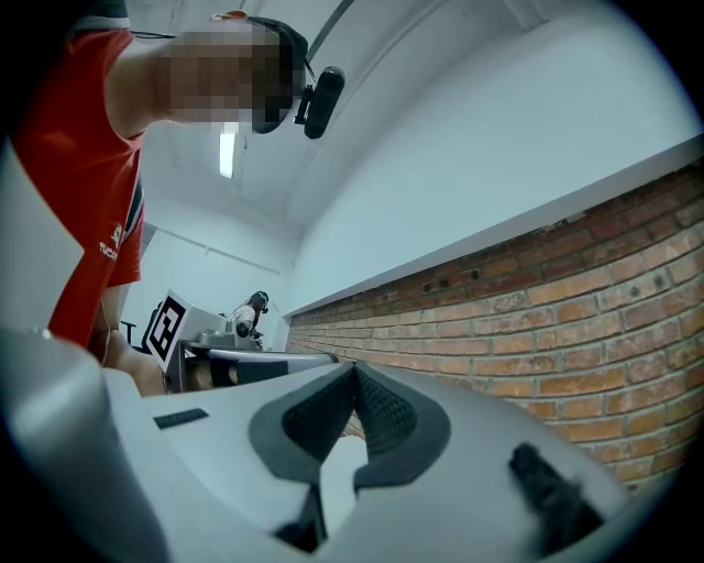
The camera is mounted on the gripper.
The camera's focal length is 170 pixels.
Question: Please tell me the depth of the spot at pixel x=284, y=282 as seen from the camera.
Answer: Around 2.76 m.

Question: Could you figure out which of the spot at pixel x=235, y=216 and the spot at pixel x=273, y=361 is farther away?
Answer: The spot at pixel x=235, y=216.

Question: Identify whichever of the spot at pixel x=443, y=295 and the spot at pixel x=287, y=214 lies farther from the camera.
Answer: The spot at pixel x=287, y=214.

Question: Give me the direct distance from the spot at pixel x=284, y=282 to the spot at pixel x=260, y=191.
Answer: Around 1.65 m.

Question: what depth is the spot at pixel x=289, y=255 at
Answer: Around 2.95 m.

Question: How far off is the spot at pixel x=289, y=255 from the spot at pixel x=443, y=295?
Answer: Around 2.88 m.

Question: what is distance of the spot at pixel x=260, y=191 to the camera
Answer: Around 2.46 m.

